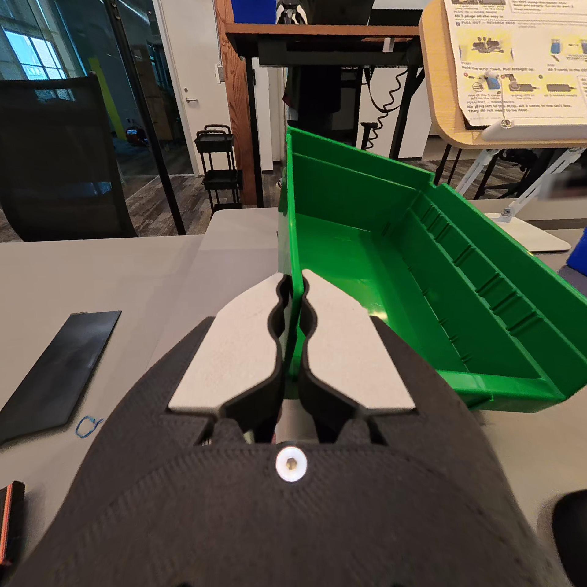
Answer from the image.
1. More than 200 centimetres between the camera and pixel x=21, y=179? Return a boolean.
False
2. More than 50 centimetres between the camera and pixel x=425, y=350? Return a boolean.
False
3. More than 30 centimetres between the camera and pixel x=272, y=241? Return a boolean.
True
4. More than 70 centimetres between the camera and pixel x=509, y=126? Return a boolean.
False
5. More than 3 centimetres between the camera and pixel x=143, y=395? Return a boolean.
True
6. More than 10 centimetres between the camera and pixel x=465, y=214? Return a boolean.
True
